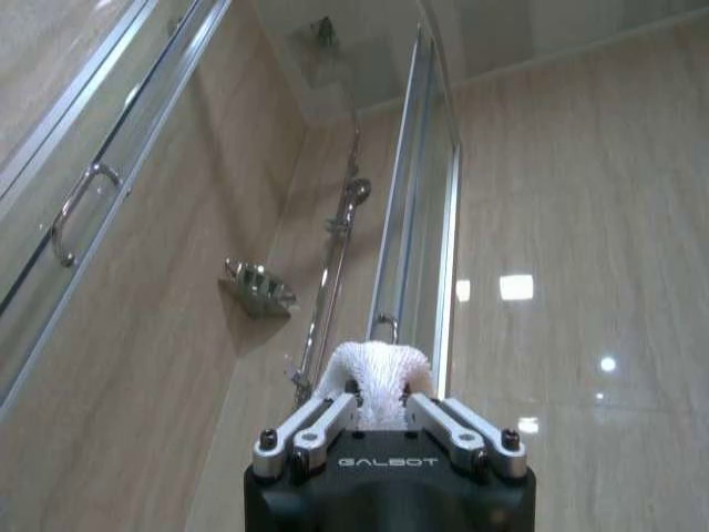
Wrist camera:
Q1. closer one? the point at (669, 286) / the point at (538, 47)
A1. the point at (669, 286)

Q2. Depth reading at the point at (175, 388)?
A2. approx. 1.15 m

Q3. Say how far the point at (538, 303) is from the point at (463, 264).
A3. approx. 0.25 m

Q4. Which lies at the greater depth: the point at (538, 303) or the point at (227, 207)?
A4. the point at (227, 207)

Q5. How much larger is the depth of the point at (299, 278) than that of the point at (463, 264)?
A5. approx. 0.24 m

